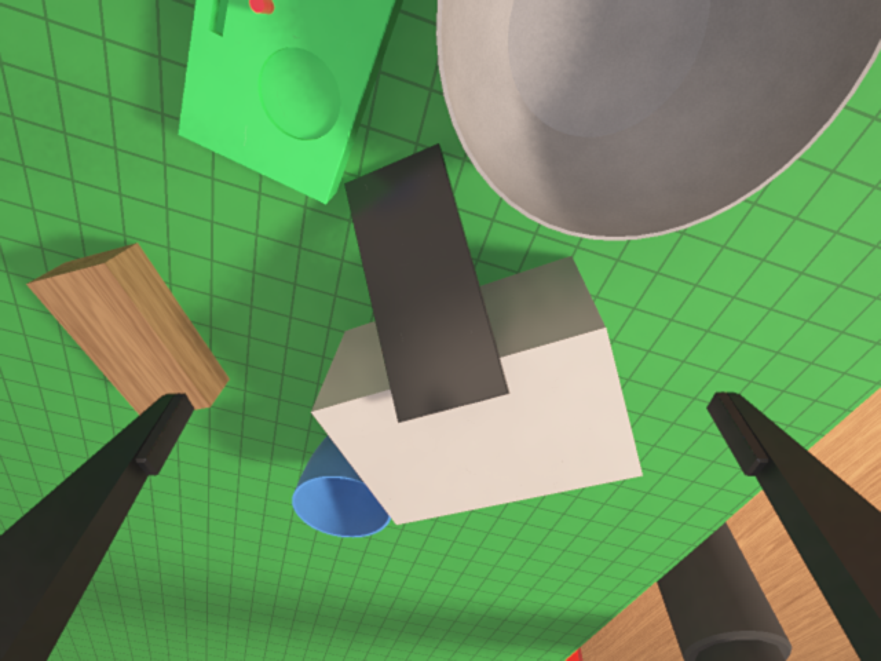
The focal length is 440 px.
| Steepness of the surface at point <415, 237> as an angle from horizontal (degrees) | 43 degrees |
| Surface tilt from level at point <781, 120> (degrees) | 78 degrees |
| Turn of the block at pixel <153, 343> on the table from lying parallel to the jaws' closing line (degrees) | 76 degrees |
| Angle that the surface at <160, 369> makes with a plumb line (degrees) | 90 degrees |
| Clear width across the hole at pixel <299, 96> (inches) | 1.2 inches |
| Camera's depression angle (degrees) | 56 degrees |
